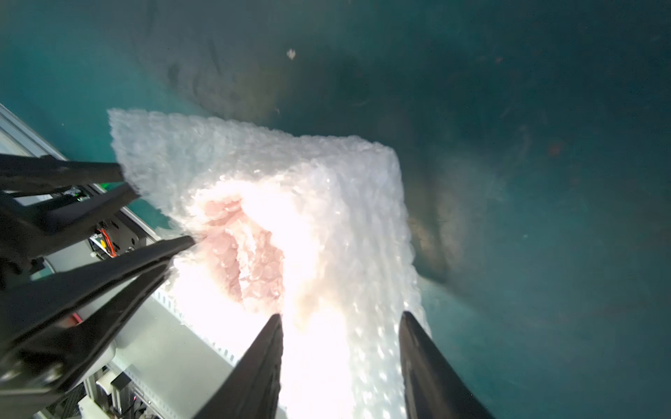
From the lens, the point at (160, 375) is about 46 cm away.
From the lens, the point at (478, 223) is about 15 cm away.
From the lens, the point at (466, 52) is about 13 cm away.
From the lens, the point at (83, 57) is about 24 cm away.
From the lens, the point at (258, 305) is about 14 cm away.
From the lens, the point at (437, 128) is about 14 cm away.
